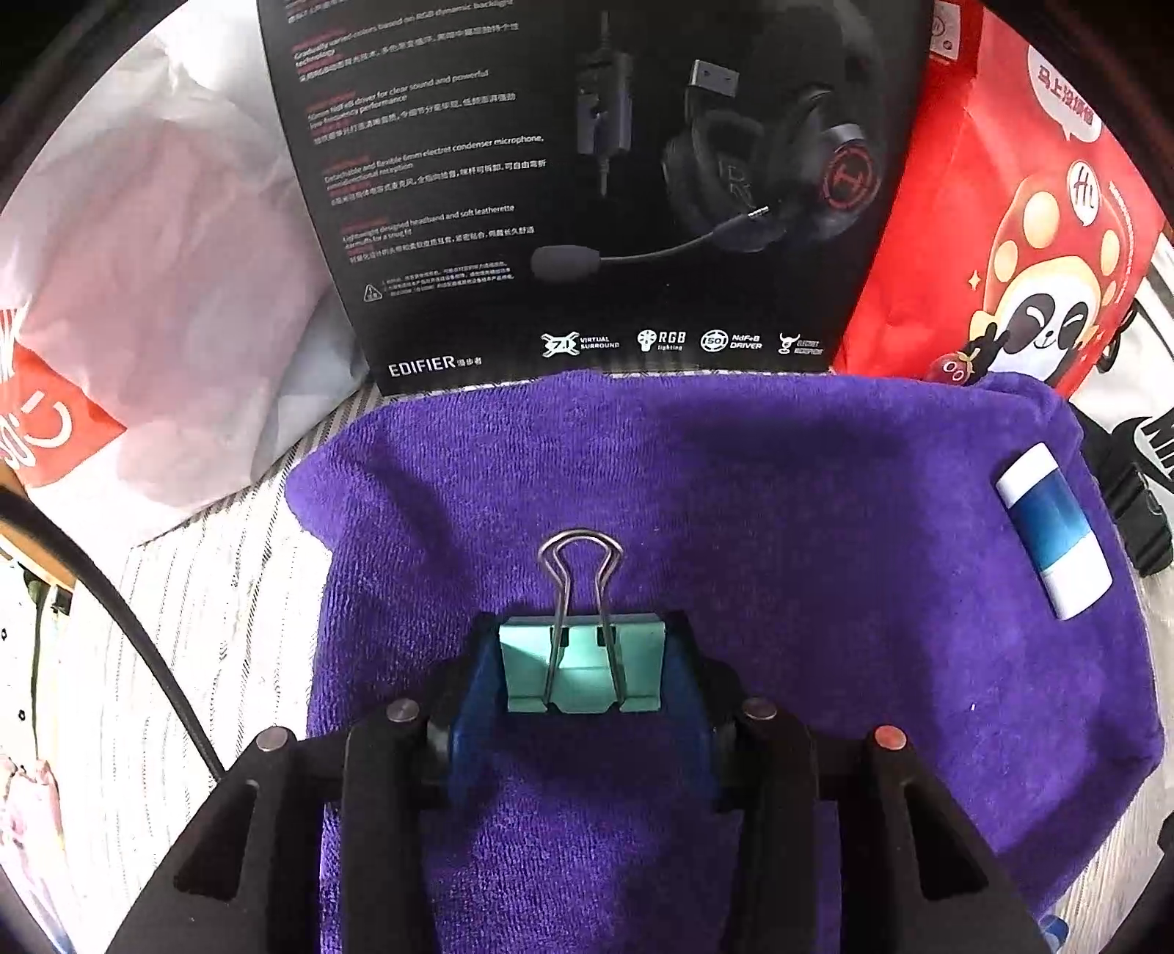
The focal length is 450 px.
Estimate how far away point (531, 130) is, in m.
0.095
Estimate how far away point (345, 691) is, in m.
0.089
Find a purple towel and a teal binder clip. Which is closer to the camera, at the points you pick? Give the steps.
Purple towel: pixel (829, 531), depth ≈ 13.7 cm
Teal binder clip: pixel (572, 664), depth ≈ 10.7 cm
Depths: 10.7 < 13.7
Closer to the camera: teal binder clip
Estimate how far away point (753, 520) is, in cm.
14.0
